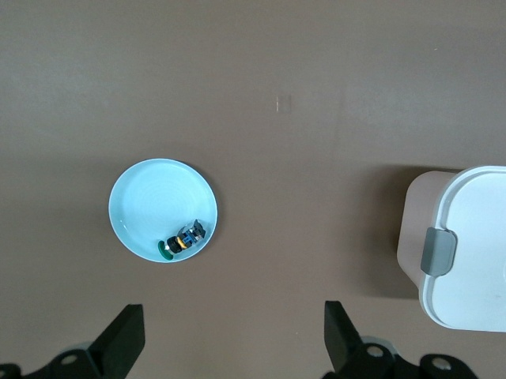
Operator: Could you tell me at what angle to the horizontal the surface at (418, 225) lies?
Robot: 78 deg
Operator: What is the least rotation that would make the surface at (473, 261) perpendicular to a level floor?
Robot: 90 deg
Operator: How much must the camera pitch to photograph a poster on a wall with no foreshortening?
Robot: 79 deg
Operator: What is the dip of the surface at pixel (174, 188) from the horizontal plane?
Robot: 1 deg
